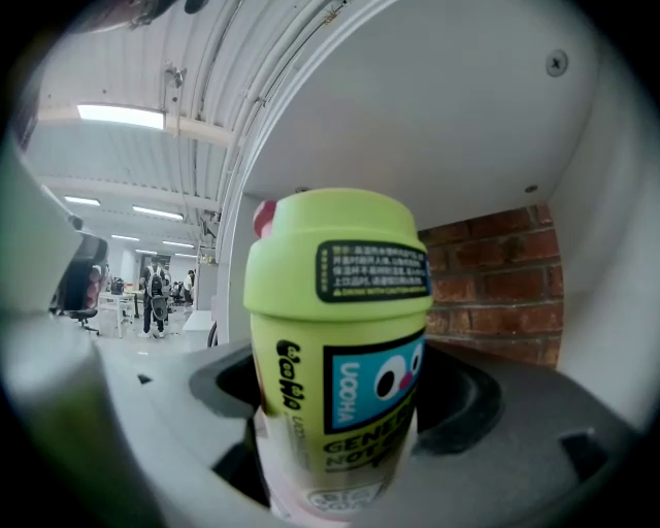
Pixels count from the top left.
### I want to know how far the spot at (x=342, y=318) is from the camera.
45 mm.

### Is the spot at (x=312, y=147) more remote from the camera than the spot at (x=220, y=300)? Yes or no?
No.

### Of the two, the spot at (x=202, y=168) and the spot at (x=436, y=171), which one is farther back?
The spot at (x=202, y=168).

